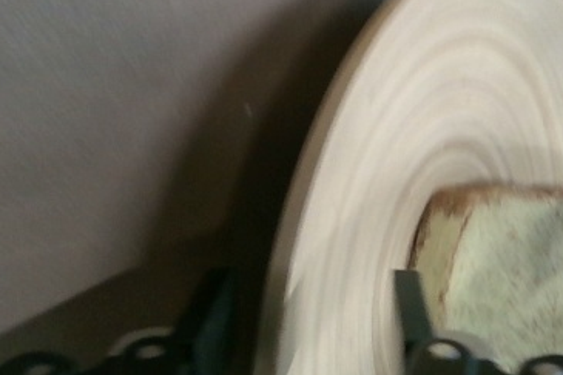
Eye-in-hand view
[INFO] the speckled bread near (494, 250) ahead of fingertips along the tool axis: 86 millimetres.
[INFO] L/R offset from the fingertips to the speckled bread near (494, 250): Right by 71 millimetres.
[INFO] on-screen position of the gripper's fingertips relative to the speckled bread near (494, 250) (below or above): Below.
